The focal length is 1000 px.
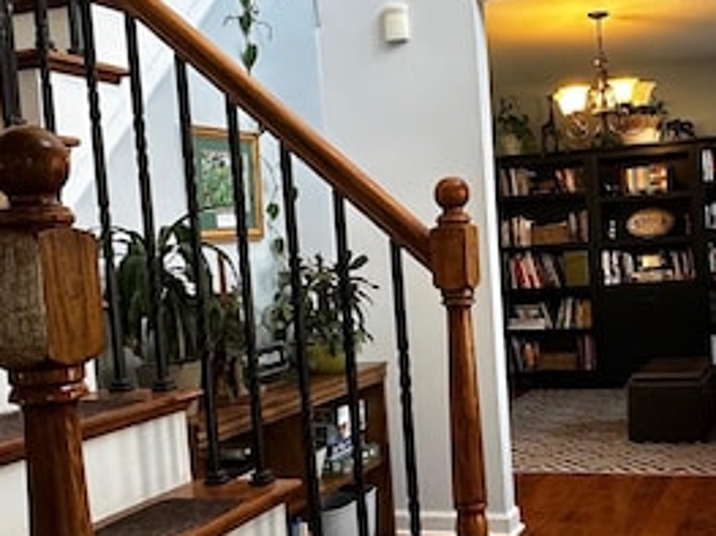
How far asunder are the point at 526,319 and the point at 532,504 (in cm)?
337

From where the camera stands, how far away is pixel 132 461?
80.1 inches

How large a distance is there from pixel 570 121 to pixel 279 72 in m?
3.34

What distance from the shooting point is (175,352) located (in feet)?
8.12

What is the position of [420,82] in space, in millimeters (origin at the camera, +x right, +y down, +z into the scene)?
(244, -685, 3728)

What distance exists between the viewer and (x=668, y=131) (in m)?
7.00

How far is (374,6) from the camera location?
149 inches

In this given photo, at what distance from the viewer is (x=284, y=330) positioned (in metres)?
3.43

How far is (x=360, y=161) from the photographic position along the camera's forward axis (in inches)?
151

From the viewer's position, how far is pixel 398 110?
12.4ft

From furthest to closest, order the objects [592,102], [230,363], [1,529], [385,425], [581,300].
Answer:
[581,300] > [592,102] > [385,425] > [230,363] > [1,529]

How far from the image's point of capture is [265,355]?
126 inches

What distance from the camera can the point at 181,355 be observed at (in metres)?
2.47

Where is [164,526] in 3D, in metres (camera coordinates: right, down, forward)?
(-0.34, 0.47, 1.87)

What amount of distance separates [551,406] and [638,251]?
143 cm

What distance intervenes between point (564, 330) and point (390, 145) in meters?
3.86

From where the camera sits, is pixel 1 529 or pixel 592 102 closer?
pixel 1 529

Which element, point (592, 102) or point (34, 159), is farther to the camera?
point (592, 102)

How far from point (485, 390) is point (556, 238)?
3.74 meters

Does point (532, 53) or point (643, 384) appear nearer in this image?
point (643, 384)

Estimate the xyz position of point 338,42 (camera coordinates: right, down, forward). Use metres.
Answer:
(-0.06, -0.85, 3.85)

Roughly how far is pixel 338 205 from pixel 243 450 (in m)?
1.30

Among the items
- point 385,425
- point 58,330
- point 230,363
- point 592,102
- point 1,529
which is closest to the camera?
point 58,330
